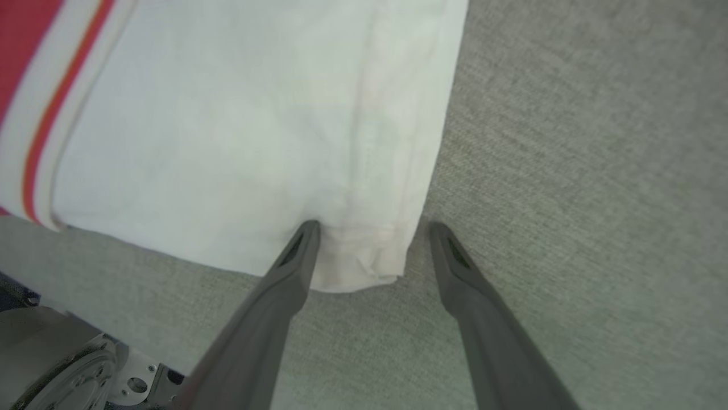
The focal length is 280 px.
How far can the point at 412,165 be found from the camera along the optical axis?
0.361 feet

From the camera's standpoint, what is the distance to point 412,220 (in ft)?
0.379

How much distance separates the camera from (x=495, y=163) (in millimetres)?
110

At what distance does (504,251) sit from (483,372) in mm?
66

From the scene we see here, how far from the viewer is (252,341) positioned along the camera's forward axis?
62mm

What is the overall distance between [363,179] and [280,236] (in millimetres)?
45

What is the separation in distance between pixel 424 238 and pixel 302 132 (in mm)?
65

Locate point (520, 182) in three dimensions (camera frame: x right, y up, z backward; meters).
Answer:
(0.063, 0.008, -0.110)

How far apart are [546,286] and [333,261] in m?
0.091

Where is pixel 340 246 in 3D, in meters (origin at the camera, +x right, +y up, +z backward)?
(-0.009, -0.018, -0.117)

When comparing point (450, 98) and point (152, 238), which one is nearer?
point (450, 98)

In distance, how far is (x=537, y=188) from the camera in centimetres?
11.0

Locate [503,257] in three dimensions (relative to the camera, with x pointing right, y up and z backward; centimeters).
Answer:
(6.0, -2.3, -11.8)

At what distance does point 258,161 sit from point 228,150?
0.013m

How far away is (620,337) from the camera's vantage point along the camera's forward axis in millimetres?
116

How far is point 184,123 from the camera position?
11.3 cm

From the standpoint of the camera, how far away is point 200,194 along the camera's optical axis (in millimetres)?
118

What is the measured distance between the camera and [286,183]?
11.4 cm

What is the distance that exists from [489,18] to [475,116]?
1.31 inches
